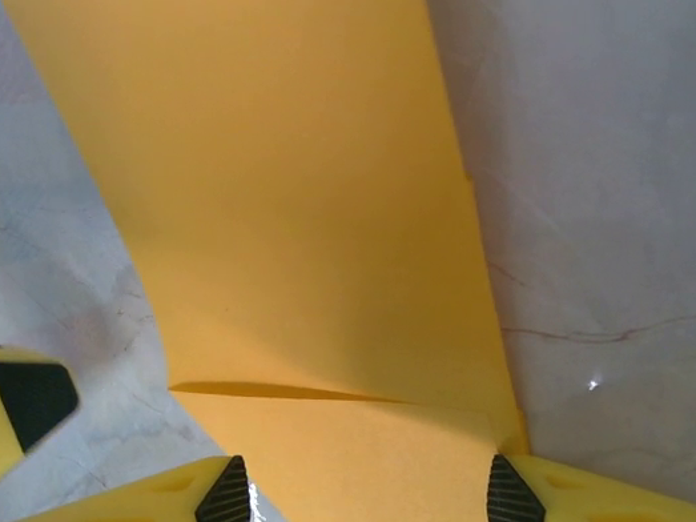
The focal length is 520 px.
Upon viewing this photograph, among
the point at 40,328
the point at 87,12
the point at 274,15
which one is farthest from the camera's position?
the point at 40,328

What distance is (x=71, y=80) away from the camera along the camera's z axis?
0.136 meters

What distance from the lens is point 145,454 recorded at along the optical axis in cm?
17.4

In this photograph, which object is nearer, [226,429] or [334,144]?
[334,144]

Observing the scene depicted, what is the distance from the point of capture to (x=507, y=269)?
8.1 centimetres

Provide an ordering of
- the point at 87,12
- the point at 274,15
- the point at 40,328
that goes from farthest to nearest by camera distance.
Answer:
the point at 40,328, the point at 87,12, the point at 274,15

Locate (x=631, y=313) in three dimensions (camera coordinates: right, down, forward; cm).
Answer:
(4.0, 0.7, 7.2)

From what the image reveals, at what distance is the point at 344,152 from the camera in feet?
0.297

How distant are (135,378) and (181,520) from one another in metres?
0.106

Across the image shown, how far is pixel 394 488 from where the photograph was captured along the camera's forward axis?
0.106 meters

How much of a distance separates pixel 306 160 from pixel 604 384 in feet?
0.202

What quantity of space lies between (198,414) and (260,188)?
0.074 meters

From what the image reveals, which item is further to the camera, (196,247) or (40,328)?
(40,328)

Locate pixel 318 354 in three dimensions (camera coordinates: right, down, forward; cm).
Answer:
(-0.6, 2.0, 10.8)

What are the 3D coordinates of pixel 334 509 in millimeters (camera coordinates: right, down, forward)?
(-3, 58, 120)

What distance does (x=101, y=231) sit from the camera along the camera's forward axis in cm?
15.0

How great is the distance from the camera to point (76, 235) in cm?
16.0

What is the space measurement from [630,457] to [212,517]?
2.48 inches

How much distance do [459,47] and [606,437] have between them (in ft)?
0.206

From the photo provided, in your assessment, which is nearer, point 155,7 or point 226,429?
point 155,7

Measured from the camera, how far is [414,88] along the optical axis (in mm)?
80

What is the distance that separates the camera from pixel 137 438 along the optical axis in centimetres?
17.3

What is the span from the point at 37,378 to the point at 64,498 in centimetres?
12.5
